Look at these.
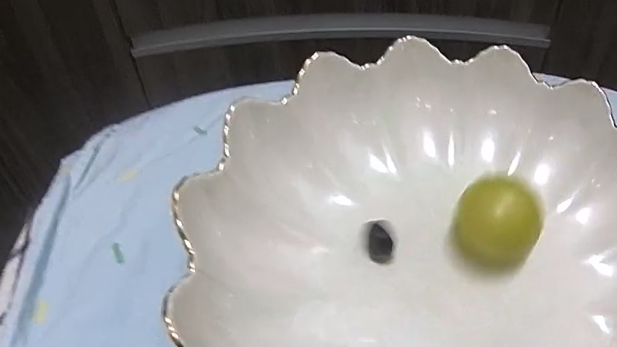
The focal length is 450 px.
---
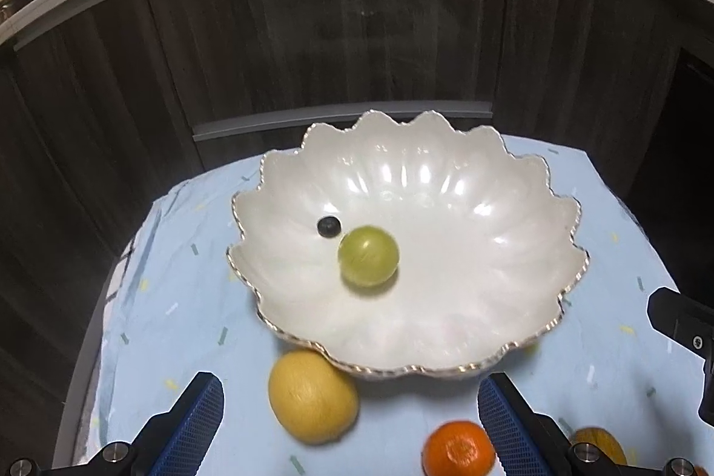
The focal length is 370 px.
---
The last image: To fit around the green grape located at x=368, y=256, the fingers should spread 0.05 m.
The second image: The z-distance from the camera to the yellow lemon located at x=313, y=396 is 0.21 m.
